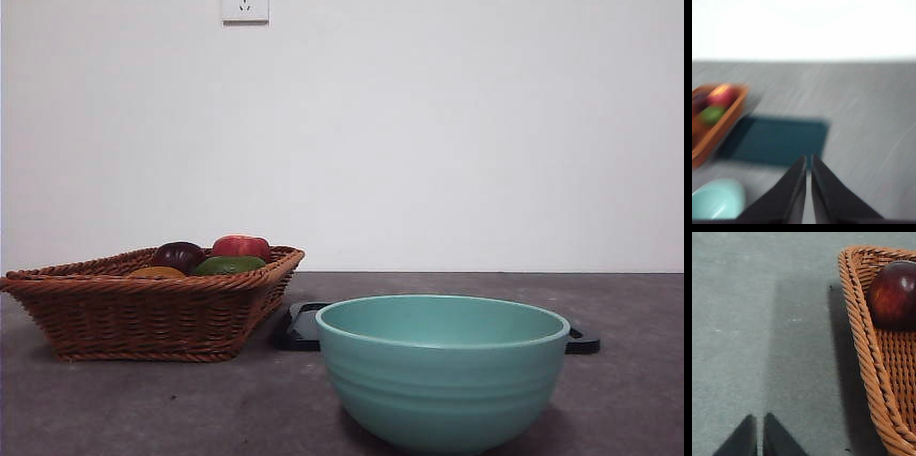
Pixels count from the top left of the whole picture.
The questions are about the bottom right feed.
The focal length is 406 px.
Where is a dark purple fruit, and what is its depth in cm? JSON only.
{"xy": [902, 292], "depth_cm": 36.0}
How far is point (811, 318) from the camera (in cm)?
41.1
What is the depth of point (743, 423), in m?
0.115
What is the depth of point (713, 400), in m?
0.295
